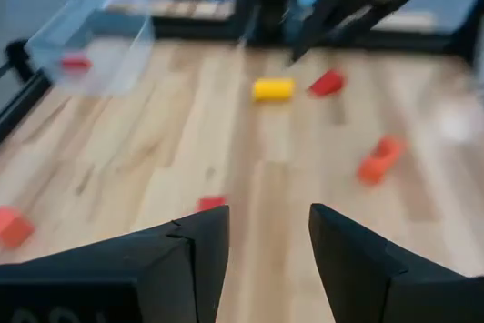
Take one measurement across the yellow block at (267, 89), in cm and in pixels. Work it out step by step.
Real size ~ 6.4 cm
Endpoints: (252, 89), (293, 89)
Apparent size = 293 - 252 = 41 px
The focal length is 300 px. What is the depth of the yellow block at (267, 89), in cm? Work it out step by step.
Depth = focal length * real size / apparent size = 300 * 6.4 / 41 = 46.8 cm
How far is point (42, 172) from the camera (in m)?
0.379
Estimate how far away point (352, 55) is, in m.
0.566
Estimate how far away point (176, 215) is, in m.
0.342
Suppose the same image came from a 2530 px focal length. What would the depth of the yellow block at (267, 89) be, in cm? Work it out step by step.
Depth = focal length * real size / apparent size = 2530 * 6.4 / 41 = 394.9 cm
